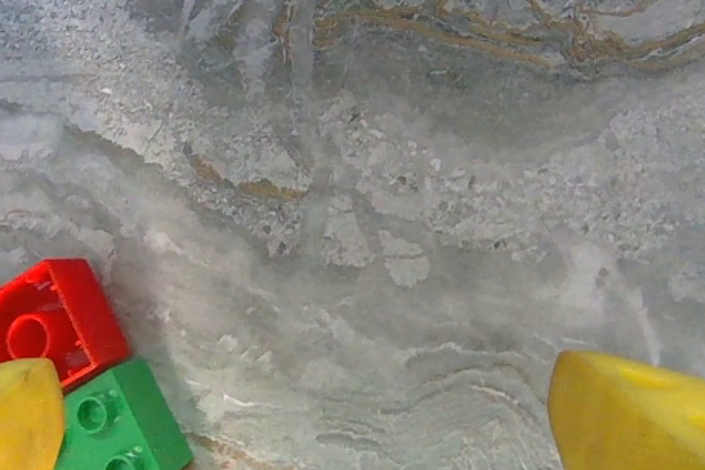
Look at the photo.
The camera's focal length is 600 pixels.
- If someone blew on the red lego located at column 43, row 320 from the side facing the middle of the photo, which way would it drift in the image, right or left?
= left
- If the red lego located at column 43, row 320 slid a bit leftward in the camera's view, would the room between it and the gripper become smaller or larger?
= larger
